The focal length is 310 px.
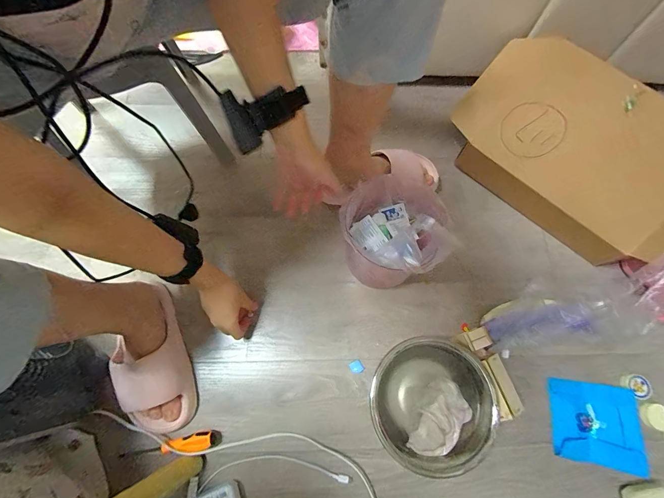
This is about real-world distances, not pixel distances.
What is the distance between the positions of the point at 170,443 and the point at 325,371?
0.275m

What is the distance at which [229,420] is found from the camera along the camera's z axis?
1.757 feet

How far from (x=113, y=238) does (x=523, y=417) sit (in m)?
0.683

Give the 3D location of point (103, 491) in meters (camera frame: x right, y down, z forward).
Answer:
(-0.355, 0.378, 0.491)

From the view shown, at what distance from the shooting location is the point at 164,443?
513 mm

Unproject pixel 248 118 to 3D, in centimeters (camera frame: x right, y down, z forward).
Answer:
(-9.8, -15.4, 37.7)

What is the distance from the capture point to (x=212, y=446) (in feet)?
1.665

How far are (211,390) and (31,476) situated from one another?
23.9 centimetres

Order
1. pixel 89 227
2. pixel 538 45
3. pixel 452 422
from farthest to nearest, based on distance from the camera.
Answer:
pixel 538 45
pixel 452 422
pixel 89 227

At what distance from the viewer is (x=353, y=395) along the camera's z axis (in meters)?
0.558

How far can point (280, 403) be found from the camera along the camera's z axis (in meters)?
0.551

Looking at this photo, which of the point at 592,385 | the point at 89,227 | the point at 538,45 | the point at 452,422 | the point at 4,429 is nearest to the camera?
the point at 89,227

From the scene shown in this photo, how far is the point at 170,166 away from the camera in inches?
30.11

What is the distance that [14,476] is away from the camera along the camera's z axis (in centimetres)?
41.7

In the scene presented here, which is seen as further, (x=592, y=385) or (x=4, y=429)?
(x=592, y=385)

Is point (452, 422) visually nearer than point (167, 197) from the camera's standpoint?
Yes

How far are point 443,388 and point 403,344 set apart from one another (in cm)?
9.9

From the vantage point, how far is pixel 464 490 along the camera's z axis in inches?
20.42

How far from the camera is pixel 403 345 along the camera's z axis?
1.721 feet

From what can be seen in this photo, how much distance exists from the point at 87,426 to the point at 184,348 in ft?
0.639

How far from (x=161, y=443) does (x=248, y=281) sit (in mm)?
297

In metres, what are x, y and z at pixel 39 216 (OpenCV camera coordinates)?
(-0.251, -0.028, 0.276)

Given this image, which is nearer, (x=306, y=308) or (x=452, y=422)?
(x=452, y=422)
